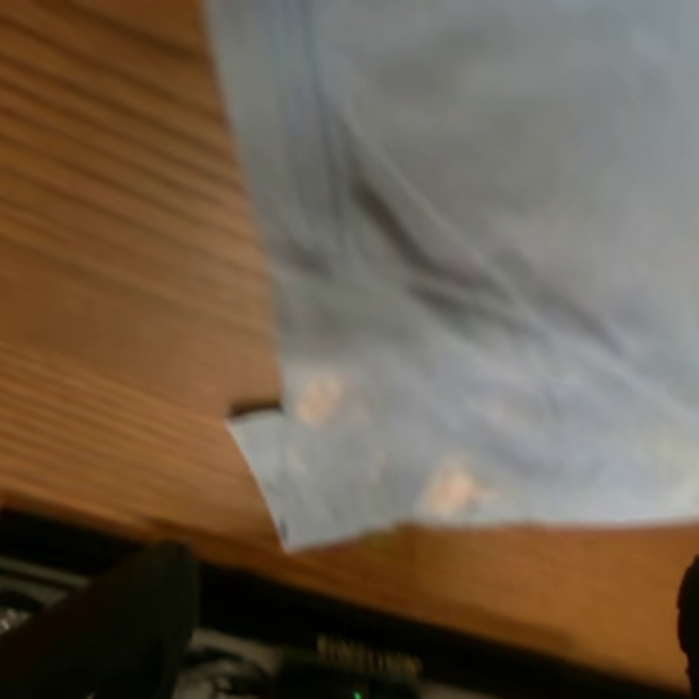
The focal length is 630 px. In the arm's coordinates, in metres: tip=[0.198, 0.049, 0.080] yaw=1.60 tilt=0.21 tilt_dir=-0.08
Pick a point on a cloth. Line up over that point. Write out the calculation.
Cloth: at (663, 226)
Going straight down, the gripper lands at: (449, 263)
Offset right in the picture ≈ 0.054 m
Offset up in the picture ≈ 0.012 m
Picture right, in the arm's axes = (cos(yaw), sin(yaw)) = (cos(1.60), sin(1.60)) = (-0.029, 1.000)
Picture up, in the arm's axes = (-sin(yaw), cos(yaw)) = (-1.000, -0.029)
Move = offset right × picture right + offset up × picture up = 0.054 × (-0.029, 1.000) + 0.012 × (-1.000, -0.029) = (-0.014, 0.054) m
Target = tip + move = (0.198, 0.049) + (-0.014, 0.054) = (0.184, 0.103) m
Length of the move = √((-0.014)² + 0.054²) = 0.056 m
Lined up to begin with (within 0.02 m)? 0.056 ≥ 0.02, so no
